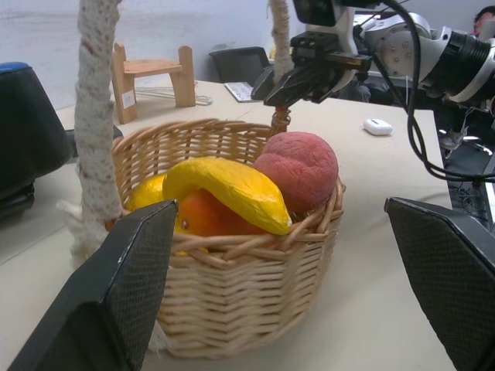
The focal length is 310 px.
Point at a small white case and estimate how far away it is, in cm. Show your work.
Location: (375, 127)
Opposite edges: (364, 127), (391, 127)
Size in pixels = 391 − 364 = 27 px
Actual size ≈ 4.8 cm
Distance = focal length × actual size / size in pixels = 310 × 4.8 / 27 = 55.1 cm
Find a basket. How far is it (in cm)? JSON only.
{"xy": [233, 297], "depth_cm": 18.1}
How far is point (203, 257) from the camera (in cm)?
16.2
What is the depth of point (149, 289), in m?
0.074
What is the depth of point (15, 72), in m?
0.282
